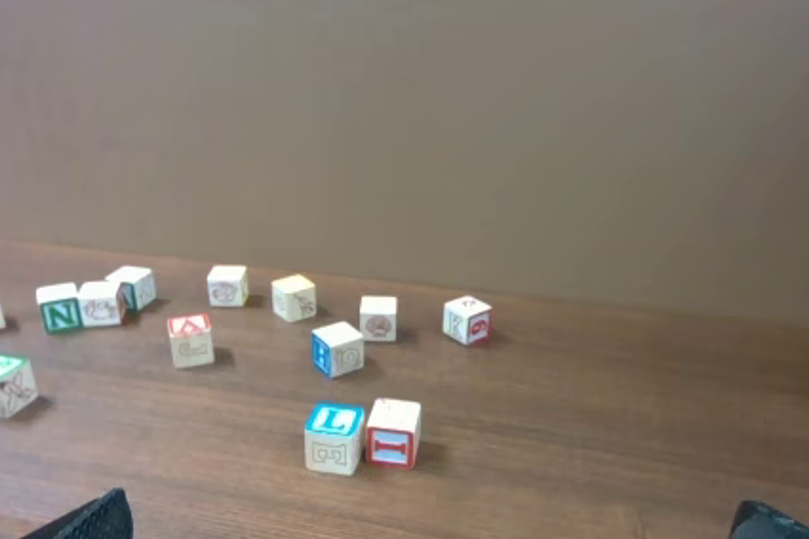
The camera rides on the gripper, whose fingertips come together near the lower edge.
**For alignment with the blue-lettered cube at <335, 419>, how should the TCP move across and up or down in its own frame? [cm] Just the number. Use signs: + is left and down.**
[5.9, 15.1]

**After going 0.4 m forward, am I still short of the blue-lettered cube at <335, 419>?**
Nope

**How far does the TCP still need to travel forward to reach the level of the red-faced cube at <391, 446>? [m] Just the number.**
0.238

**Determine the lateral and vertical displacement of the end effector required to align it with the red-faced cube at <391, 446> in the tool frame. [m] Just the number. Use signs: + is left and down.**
[0.025, 0.167]

